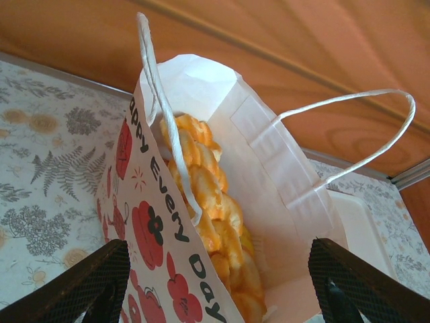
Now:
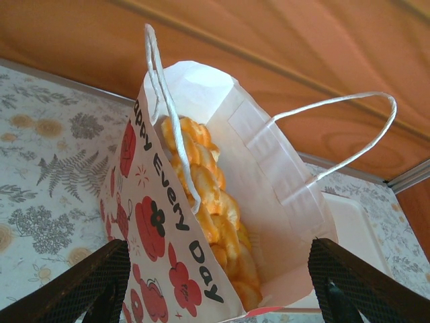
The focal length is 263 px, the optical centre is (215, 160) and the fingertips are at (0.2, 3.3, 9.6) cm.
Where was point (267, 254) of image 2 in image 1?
[271, 259]
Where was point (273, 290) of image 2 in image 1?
[278, 300]
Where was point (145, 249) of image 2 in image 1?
[142, 256]
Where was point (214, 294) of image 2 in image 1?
[216, 312]
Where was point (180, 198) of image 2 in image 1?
[179, 207]
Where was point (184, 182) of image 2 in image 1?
[183, 191]
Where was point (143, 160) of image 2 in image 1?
[140, 162]
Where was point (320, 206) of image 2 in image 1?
[329, 212]
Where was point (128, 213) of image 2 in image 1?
[125, 217]
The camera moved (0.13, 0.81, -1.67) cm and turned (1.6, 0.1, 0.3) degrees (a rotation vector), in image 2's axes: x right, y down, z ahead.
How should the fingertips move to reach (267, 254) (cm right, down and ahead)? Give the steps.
In image 1: (271, 259)
Lens distortion: small
With the camera's turn undone = (271, 259) rotated by (-1.6, -0.1, -0.3) degrees = (272, 267)
Shift in y = 267 - 254 = 13 px
Pixels from centre = 267 - 160 = 107 px
Depth = (focal length * move down - pixels from centre * move ahead) / shift = (263 * 0.81 - 107 * (-1.67)) / 13 = (213.03 - (-178.69)) / 13 = 391.72 / 13 = 30.1 cm
Right of the camera = (x - centre x) * depth / focal length = (267 - 215) * 30.1 / 263 = 6.0 cm
Down from the camera = (y - centre y) * depth / focal length = (254 - 160) * 30.1 / 263 = 10.8 cm
From the fingertips = (right, down, depth) - fingertips = (6.0, 10.8, 30.1) - (0.2, 3.3, 9.6) = (5.8, 7.5, 20.5) cm
Is that point where the fingertips would close? no
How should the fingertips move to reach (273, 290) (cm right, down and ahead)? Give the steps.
In image 1: (278, 300)
Lens distortion: small
With the camera's turn undone = (278, 300) rotated by (-1.6, -0.1, -0.3) degrees = (279, 309)
Shift in y = 309 - 290 = 19 px
Pixels from centre = 309 - 160 = 149 px
Depth = (focal length * move down - pixels from centre * move ahead) / shift = (263 * 0.81 - 149 * (-1.67)) / 19 = (213.03 - (-248.83)) / 19 = 461.86 / 19 = 24.3 cm
Right of the camera = (x - centre x) * depth / focal length = (273 - 215) * 24.3 / 263 = 5.4 cm
Down from the camera = (y - centre y) * depth / focal length = (290 - 160) * 24.3 / 263 = 12.0 cm
From the fingertips = (right, down, depth) - fingertips = (5.4, 12.0, 24.3) - (0.2, 3.3, 9.6) = (5.2, 8.7, 14.7) cm
Is that point where the fingertips would close? no
